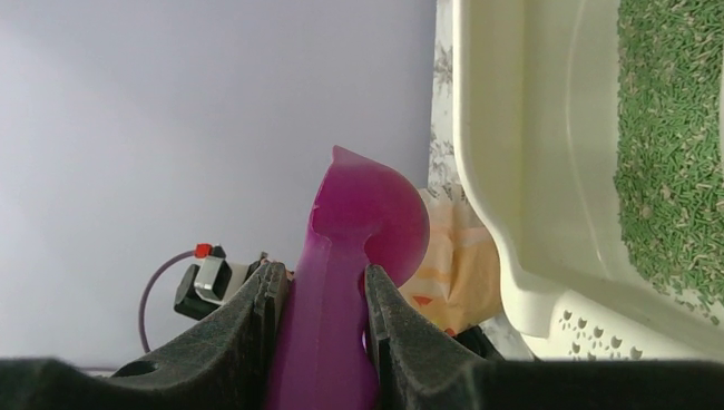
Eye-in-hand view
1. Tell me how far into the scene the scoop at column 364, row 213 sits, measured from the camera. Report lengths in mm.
Its depth is about 178 millimeters.
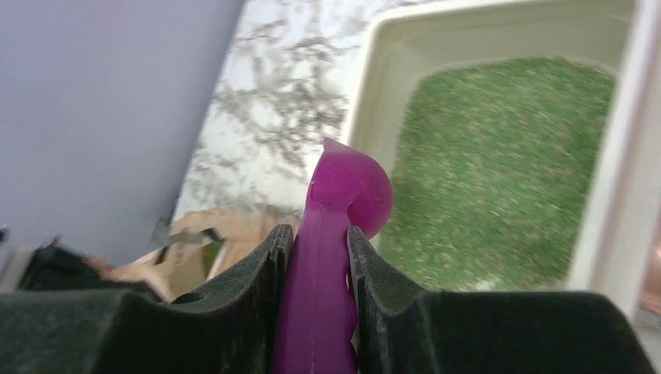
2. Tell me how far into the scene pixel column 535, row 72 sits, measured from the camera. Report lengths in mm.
Its depth is about 371 millimeters.
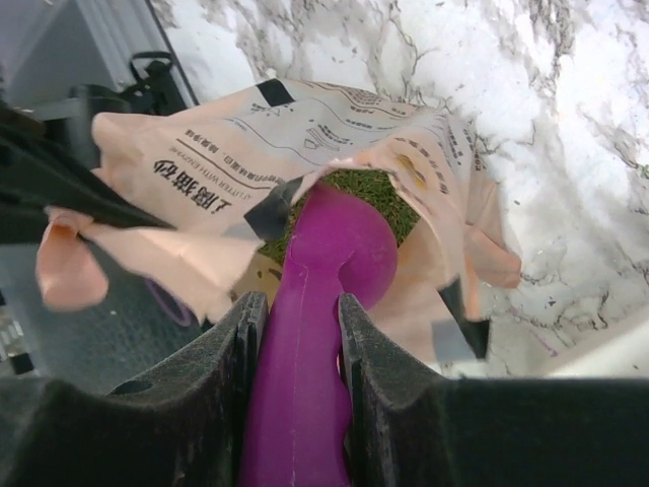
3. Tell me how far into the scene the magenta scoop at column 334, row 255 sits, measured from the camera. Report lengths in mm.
Its depth is about 162 millimeters.
